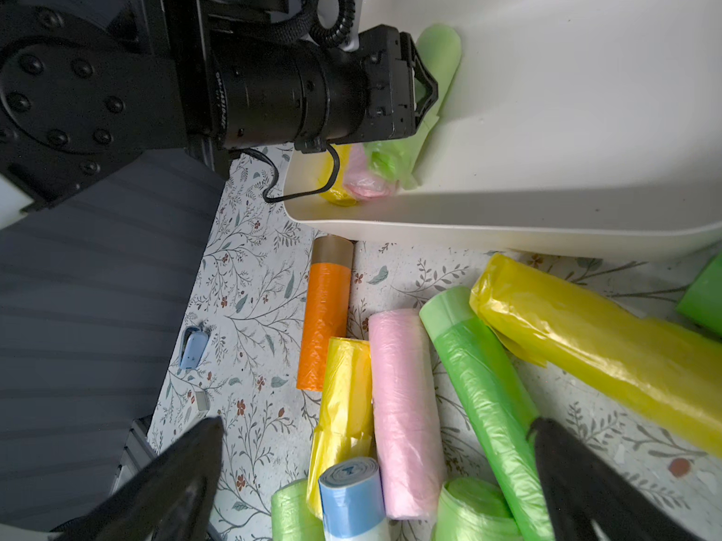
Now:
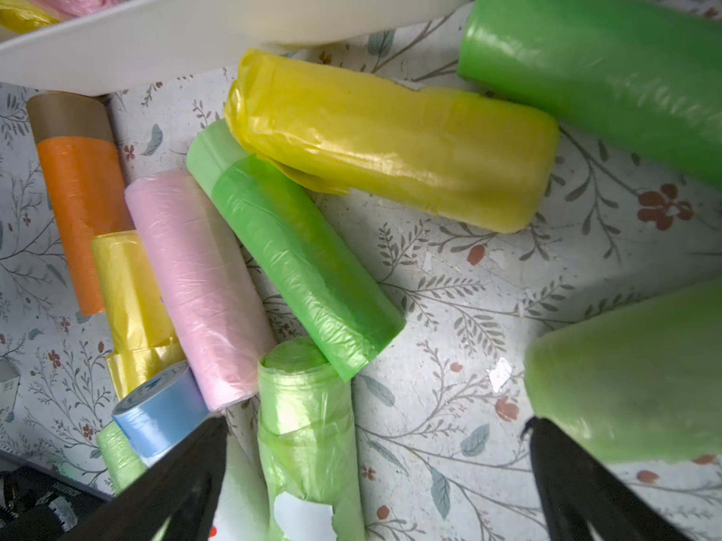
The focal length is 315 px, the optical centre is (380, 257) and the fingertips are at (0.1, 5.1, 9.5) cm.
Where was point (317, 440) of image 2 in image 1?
out of view
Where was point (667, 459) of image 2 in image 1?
out of view
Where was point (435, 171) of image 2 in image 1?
[659, 387]
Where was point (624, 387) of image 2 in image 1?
out of view
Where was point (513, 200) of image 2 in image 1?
out of view
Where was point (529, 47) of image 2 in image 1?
out of view
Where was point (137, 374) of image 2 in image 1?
[331, 454]
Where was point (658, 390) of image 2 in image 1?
out of view
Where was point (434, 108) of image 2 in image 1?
[660, 337]
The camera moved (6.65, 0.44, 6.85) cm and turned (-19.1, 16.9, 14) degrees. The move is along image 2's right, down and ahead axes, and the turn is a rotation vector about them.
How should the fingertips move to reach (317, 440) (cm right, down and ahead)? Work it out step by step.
Match in image 1: out of view, so can't triangulate
Estimated depth ≈ 16.5 cm
Right of the camera ≈ -3.3 cm
Down from the camera ≈ 8.9 cm
Offset = (right, down, depth) - fingertips = (-3.3, 8.9, 16.5) - (0.1, 5.1, 9.5) = (-3.4, 3.8, 7.0) cm
Between the fingers? no
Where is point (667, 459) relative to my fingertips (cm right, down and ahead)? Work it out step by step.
Match in image 1: out of view, so can't triangulate
Estimated depth ≈ 10.7 cm
Right of the camera ≈ 9.8 cm
Down from the camera ≈ 6.4 cm
Offset = (right, down, depth) - fingertips = (9.8, 6.4, 10.7) - (0.1, 5.1, 9.5) = (9.7, 1.3, 1.2) cm
Between the fingers? no
